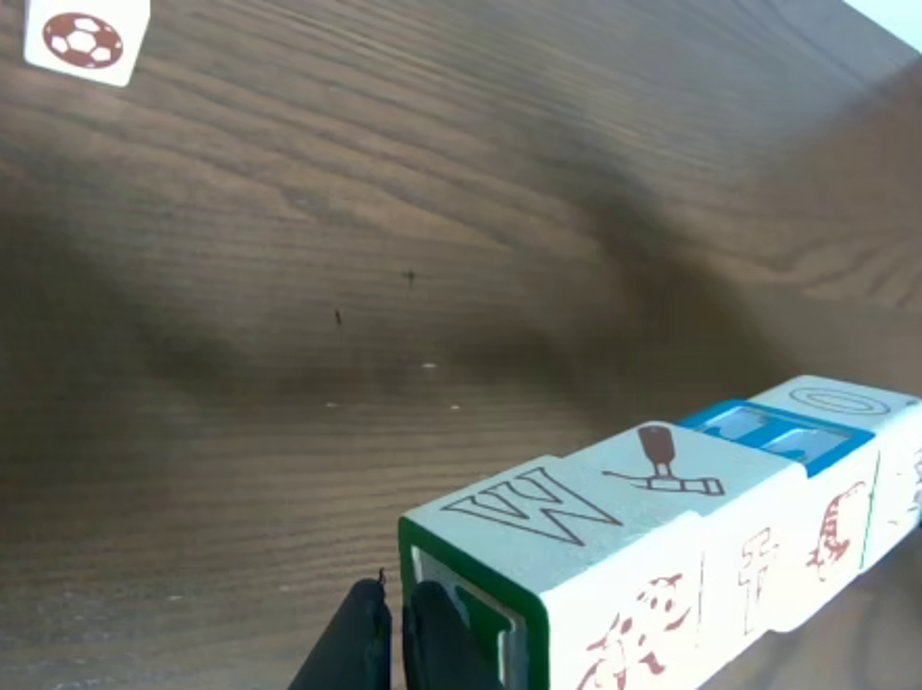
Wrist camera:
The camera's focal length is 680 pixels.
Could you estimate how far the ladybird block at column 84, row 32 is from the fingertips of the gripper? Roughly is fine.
Measured at the fingertips, my distance to the ladybird block at column 84, row 32 is 18 cm.

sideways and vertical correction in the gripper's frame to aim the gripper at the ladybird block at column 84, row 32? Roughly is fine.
To line the gripper up with the ladybird block at column 84, row 32 in its own frame, it should move 9 cm left and 8 cm up.

